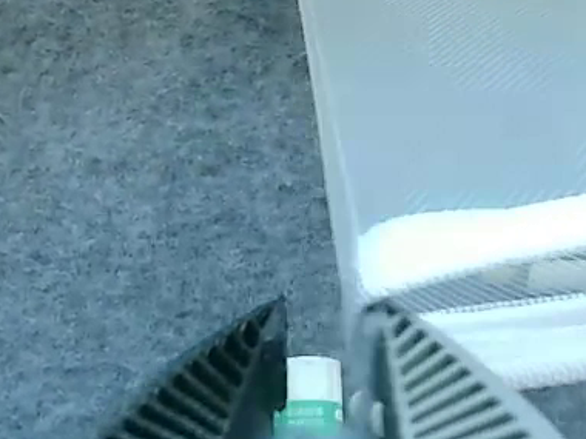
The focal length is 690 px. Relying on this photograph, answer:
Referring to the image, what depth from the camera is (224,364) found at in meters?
0.116

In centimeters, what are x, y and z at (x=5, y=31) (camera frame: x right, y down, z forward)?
(-11.5, -7.5, 28.1)

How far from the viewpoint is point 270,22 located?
0.909ft

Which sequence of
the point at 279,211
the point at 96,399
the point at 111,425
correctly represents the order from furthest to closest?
the point at 279,211, the point at 96,399, the point at 111,425

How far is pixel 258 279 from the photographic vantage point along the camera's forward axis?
22.6cm

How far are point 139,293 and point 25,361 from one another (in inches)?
1.52

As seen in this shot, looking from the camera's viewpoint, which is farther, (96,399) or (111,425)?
(96,399)

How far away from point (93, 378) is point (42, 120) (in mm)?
102

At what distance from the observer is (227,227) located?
235 millimetres

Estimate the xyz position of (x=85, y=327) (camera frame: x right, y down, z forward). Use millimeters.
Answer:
(-64, 33, 217)

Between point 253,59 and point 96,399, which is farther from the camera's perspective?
point 253,59

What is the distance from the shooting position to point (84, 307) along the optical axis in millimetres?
220

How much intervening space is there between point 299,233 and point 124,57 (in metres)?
0.102

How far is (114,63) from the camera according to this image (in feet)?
0.886

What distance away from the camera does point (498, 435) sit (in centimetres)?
9.2

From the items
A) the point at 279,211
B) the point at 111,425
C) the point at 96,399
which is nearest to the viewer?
the point at 111,425

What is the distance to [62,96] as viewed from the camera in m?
0.263

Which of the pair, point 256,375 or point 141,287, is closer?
point 256,375

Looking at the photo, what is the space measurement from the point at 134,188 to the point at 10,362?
68 mm

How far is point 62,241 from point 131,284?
2.9cm

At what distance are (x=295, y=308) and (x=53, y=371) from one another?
0.075 metres

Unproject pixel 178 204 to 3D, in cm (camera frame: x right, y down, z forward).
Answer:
(-3.9, -0.5, 23.9)

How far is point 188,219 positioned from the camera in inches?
9.30
